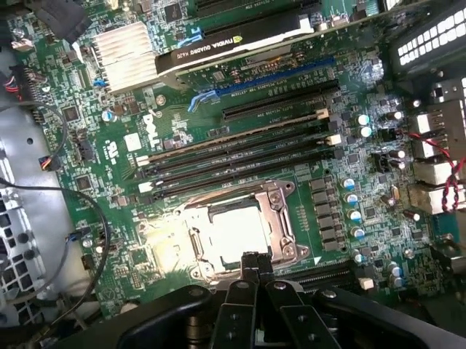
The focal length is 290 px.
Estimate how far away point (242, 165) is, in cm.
23.1
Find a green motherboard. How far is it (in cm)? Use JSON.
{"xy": [132, 155], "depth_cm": 24.1}
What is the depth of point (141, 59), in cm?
21.9
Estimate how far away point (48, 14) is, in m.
0.167
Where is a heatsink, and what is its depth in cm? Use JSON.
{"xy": [125, 56], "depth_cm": 22.1}
